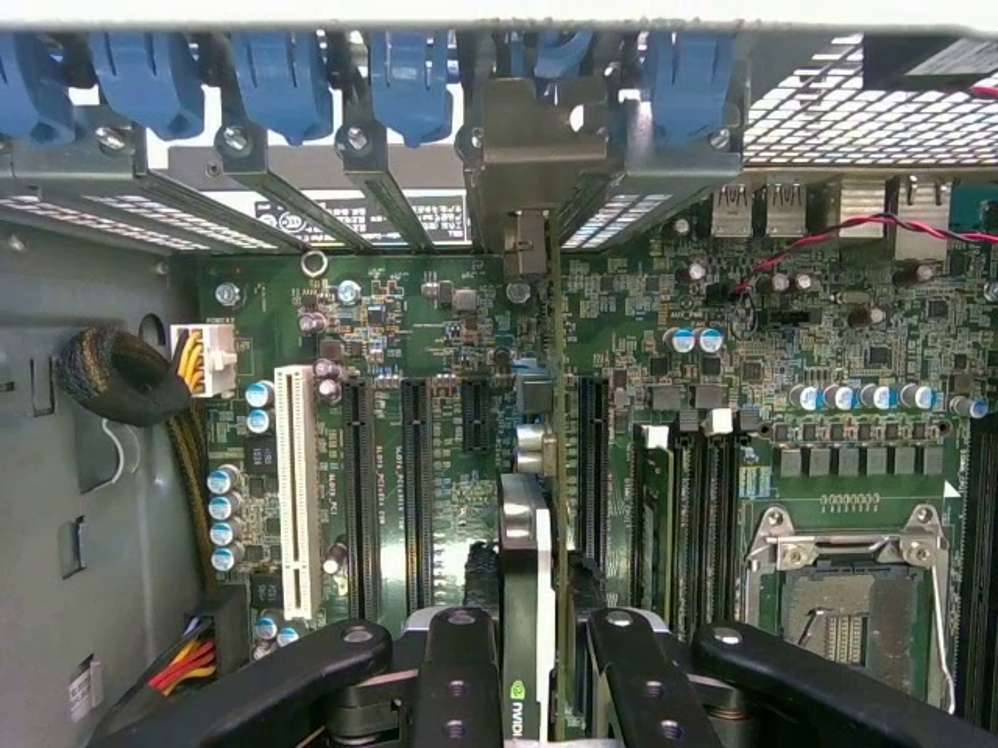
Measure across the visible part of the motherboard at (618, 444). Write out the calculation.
True size ≈ 27.3 cm
Edge pixels: (208, 414), (967, 471)
Size in the image = √((967 − 208)² + (471 − 414)²) = 761 px
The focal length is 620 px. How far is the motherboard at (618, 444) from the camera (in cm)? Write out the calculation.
Depth = focal length × true size ÷ size in the image = 620 × 27.3 ÷ 761 = 22.2 cm
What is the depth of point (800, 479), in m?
0.22
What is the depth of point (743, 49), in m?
0.10
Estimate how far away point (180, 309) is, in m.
0.21
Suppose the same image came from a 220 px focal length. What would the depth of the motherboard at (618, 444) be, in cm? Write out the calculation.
Depth = focal length × true size ÷ size in the image = 220 × 27.3 ÷ 761 = 7.9 cm
